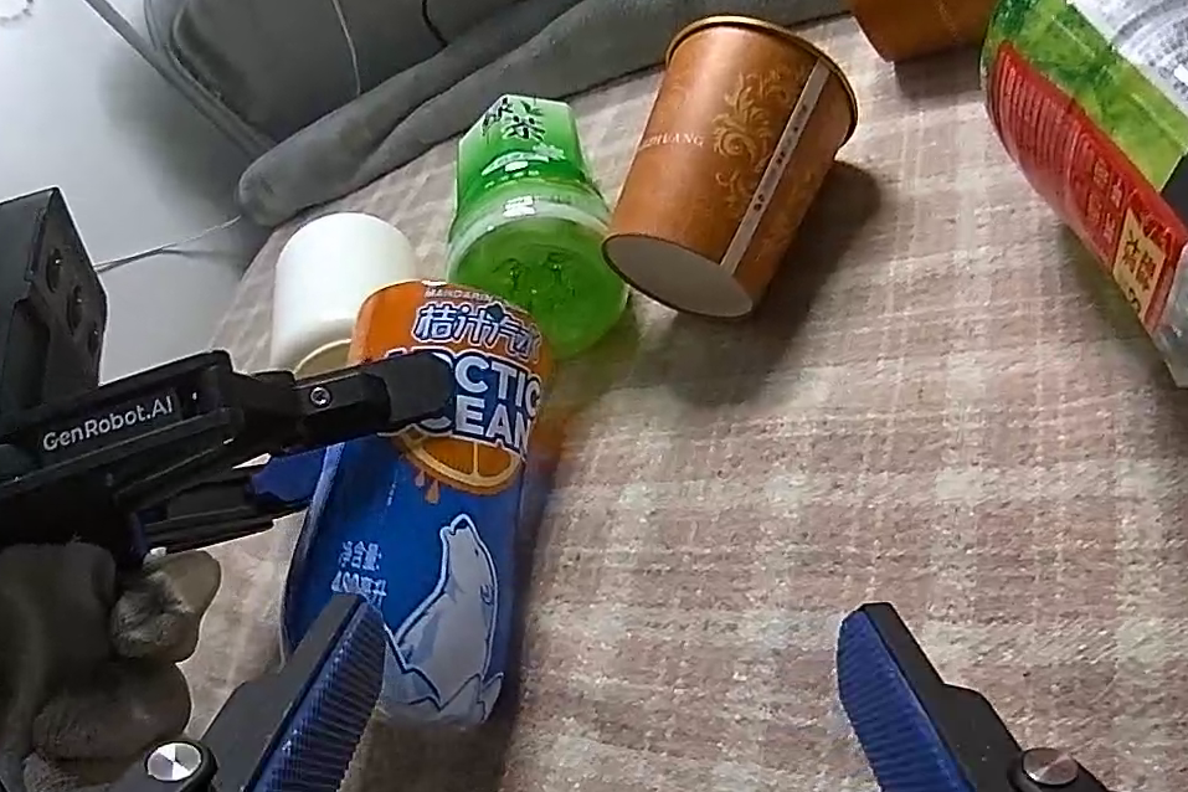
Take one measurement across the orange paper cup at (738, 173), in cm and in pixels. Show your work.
Actual span ≈ 5.6 cm
Endpoints: (647, 124), (806, 211)
Span in pixels = √((806 - 647)² + (211 - 124)²) = 181 px
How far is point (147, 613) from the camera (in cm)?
17.1
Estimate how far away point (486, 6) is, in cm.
42.7
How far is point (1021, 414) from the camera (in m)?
0.171
